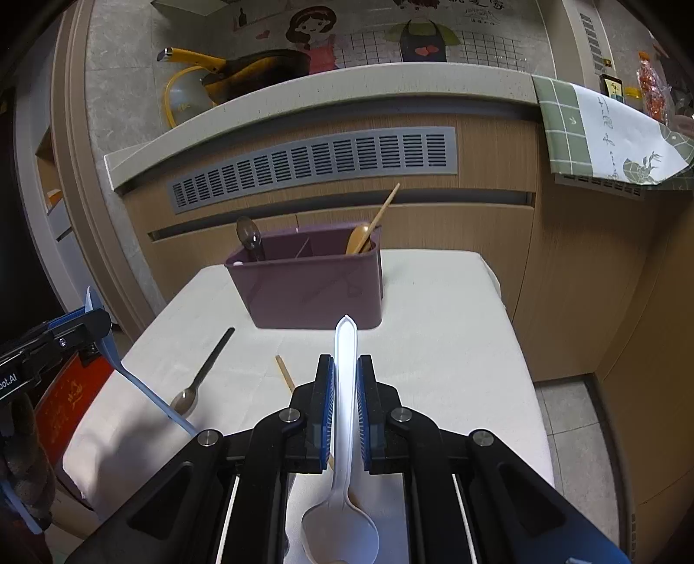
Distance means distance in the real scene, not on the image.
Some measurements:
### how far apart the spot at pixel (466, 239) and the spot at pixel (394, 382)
approx. 12.2 inches

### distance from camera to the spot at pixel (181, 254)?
approx. 22.7 inches

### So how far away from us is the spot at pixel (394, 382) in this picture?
approx. 10.1 inches

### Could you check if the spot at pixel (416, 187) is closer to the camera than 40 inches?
yes

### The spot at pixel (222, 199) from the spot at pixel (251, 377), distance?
approx. 14.7 inches

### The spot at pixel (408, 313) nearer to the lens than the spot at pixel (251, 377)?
no

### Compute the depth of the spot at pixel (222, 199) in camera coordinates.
approx. 18.8 inches

